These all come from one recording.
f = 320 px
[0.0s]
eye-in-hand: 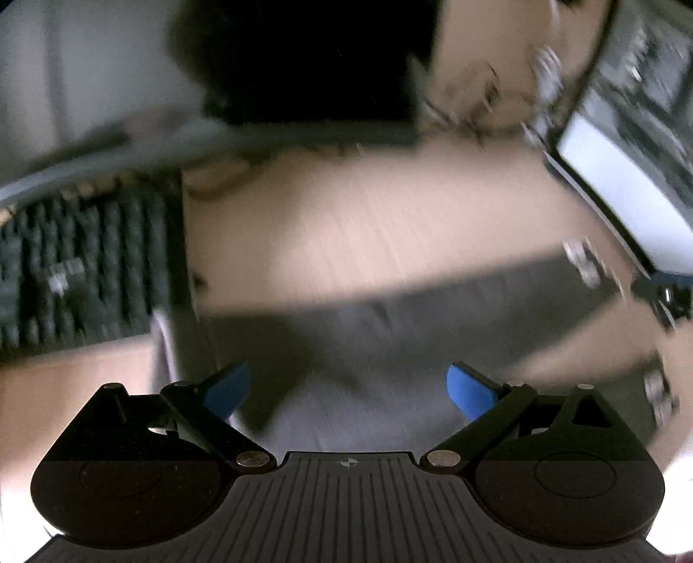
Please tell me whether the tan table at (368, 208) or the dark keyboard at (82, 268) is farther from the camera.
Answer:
tan table
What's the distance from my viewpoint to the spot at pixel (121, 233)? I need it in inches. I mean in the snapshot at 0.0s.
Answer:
7.6
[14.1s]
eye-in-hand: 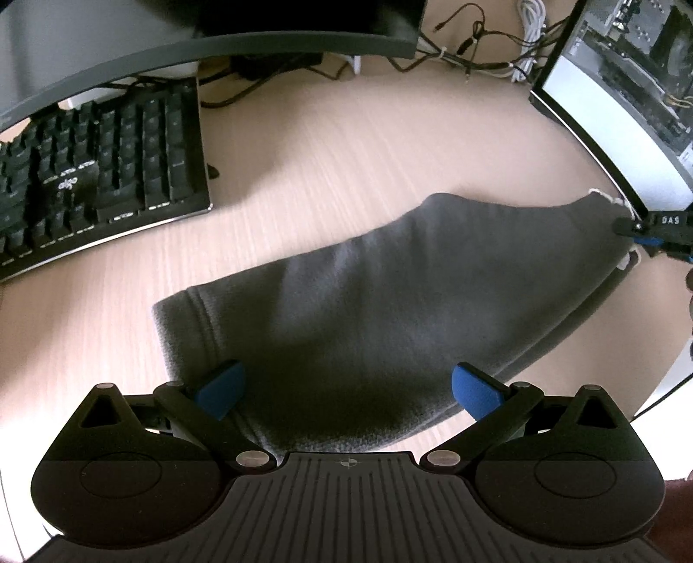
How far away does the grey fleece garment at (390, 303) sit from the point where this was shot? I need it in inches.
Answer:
7.6
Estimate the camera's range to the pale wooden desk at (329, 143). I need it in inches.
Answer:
10.8
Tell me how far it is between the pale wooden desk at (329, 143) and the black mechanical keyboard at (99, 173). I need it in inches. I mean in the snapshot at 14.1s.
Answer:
7.8
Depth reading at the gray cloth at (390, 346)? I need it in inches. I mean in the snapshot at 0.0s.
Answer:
8.6
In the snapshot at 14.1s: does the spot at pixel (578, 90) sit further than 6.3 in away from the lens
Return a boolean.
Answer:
True
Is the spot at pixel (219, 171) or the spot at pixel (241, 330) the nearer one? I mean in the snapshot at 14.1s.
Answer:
spot at pixel (241, 330)
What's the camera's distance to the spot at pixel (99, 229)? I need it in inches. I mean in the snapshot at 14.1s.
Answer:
6.9
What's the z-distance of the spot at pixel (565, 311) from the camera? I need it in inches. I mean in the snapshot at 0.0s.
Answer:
10.5
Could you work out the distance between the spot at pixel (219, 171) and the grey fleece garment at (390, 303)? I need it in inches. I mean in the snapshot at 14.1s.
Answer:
6.8
